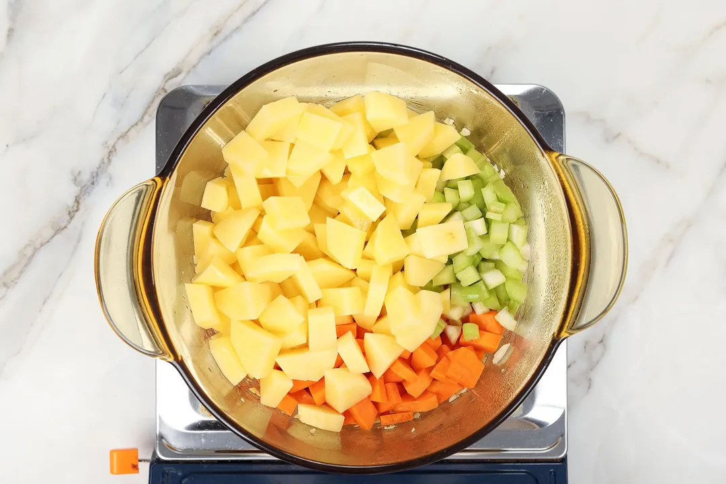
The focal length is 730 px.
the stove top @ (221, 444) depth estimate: 50.0 centimeters
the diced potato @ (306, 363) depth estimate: 43.7 centimeters
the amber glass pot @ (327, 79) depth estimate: 45.6 centimeters
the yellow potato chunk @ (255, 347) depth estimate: 42.7 centimeters
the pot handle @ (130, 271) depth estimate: 41.6 centimeters
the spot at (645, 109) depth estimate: 54.3 centimeters
